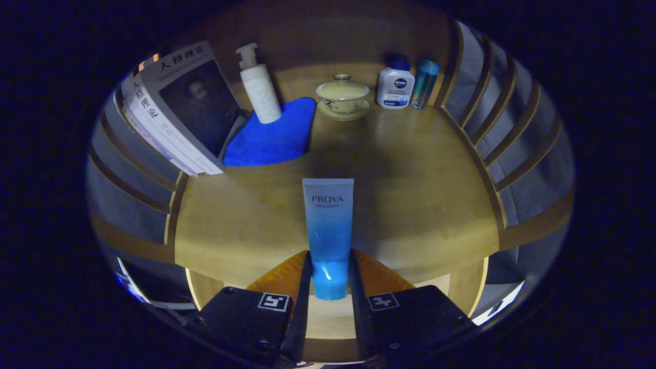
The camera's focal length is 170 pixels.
For this photo, is the blue tube @ (328, 230) or the wooden countertop @ (419, 179) closer to the camera?
Answer: the blue tube
In the real world, how wide is the blue tube @ (328, 230)? Use cm.
Answer: 3.3 centimetres
what depth is the blue cloth @ (273, 139) at
Use cm.
Answer: 22.3 centimetres
Depth to the lidded cup @ (342, 97), please. Use cm.
Answer: 19.8 centimetres
